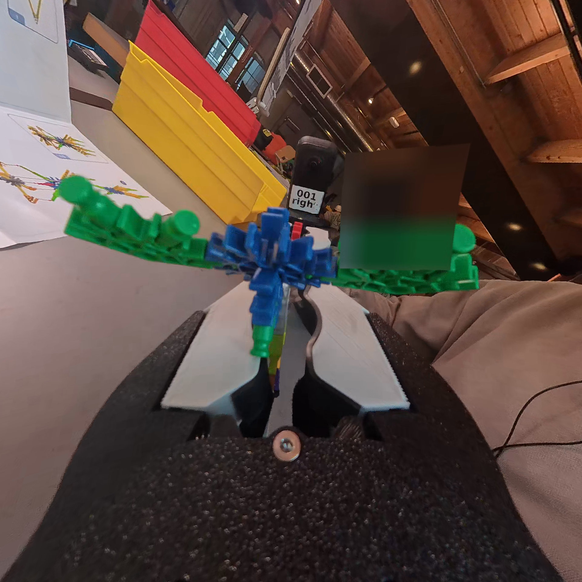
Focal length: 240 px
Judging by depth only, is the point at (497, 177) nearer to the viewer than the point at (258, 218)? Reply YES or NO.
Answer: NO.
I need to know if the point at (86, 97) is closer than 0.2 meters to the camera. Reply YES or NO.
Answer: NO.
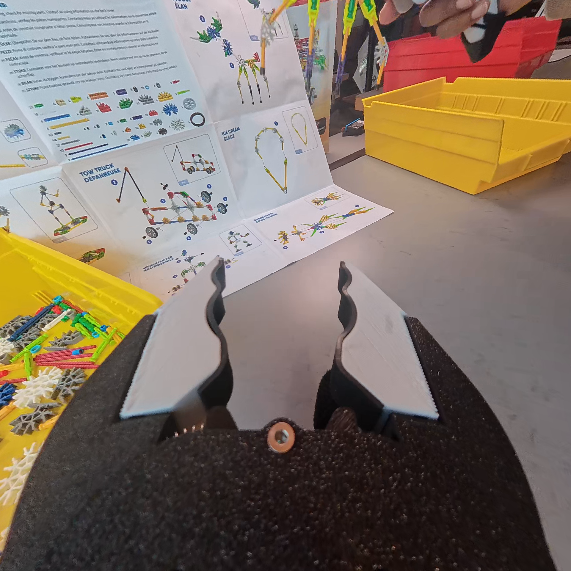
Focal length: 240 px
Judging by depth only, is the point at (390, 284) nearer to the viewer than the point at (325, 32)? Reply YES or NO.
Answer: YES.
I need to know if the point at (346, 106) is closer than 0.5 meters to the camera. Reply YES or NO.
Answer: NO.
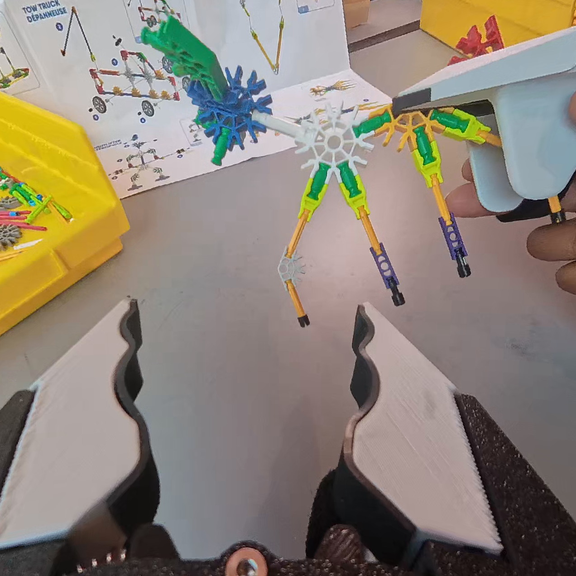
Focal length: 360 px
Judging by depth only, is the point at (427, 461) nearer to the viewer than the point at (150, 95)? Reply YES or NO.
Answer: YES.
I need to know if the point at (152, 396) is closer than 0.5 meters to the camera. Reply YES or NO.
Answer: YES.
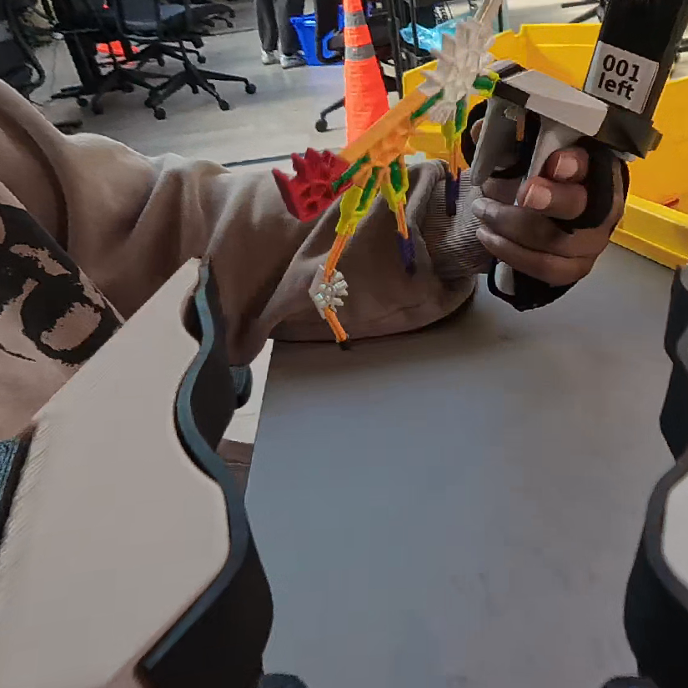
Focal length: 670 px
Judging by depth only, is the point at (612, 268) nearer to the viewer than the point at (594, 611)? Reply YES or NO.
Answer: NO.
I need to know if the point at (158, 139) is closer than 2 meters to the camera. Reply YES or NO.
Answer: NO.
